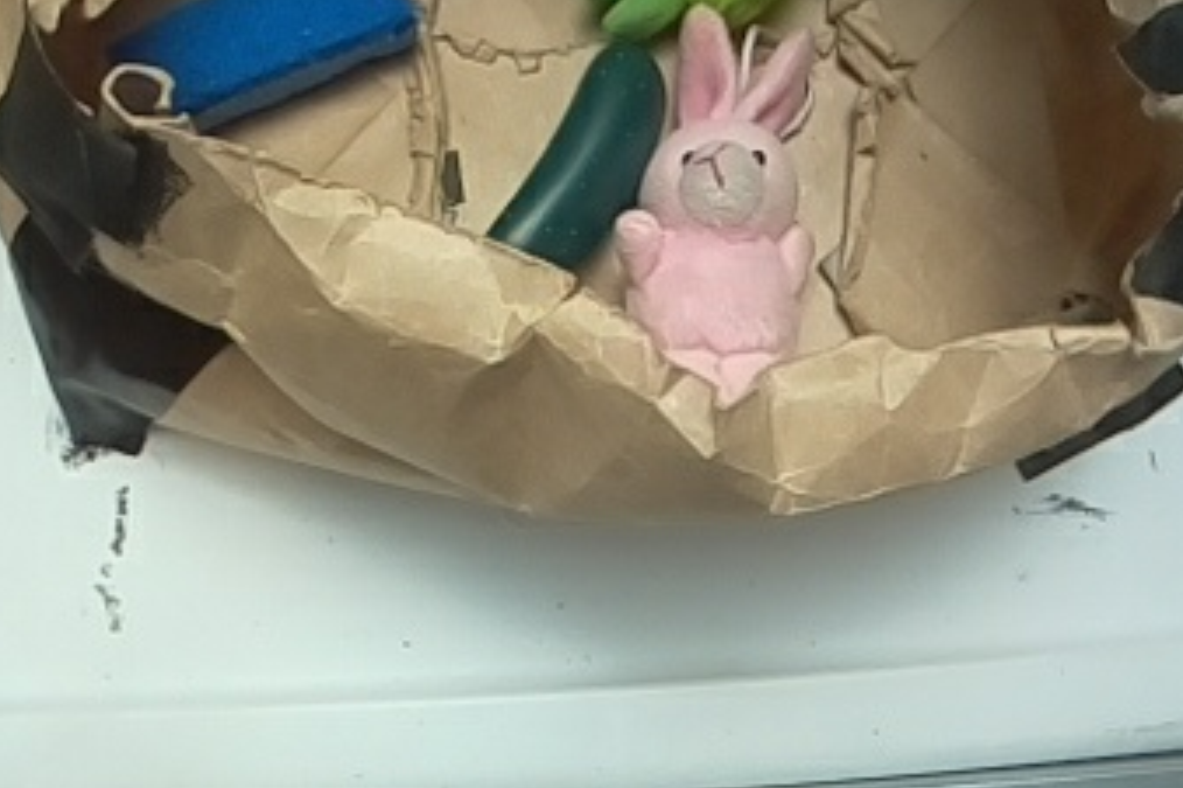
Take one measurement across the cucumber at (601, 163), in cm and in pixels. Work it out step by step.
Physical span ≈ 2.3 cm
Edges: (554, 135), (638, 185)
Apparent span = √((638 − 554)² + (185 − 135)²) = 98 px
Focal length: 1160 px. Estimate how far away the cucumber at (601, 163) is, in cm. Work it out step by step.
Distance from the camera = focal length × physical span / apparent span = 1160 × 2.3 / 98 = 27.2 cm
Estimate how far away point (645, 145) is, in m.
0.28
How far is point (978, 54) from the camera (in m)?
0.29
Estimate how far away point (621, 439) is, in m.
0.17
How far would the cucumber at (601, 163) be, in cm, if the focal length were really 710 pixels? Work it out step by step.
Distance from the camera = focal length × physical span / apparent span = 710 × 2.3 / 98 = 16.7 cm
